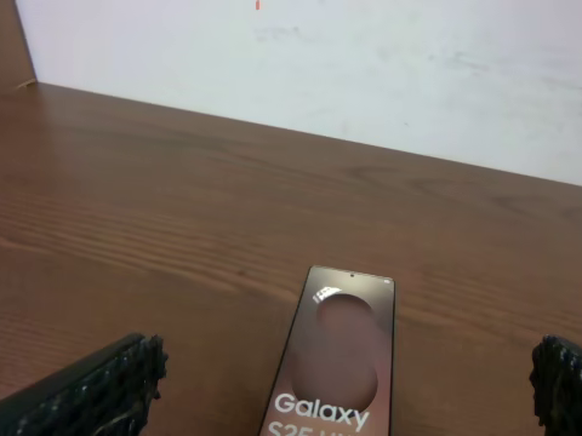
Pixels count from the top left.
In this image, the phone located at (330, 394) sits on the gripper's left.
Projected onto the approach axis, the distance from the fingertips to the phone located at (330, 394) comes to 10 centimeters.
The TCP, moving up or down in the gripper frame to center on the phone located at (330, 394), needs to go 14 centimeters down.
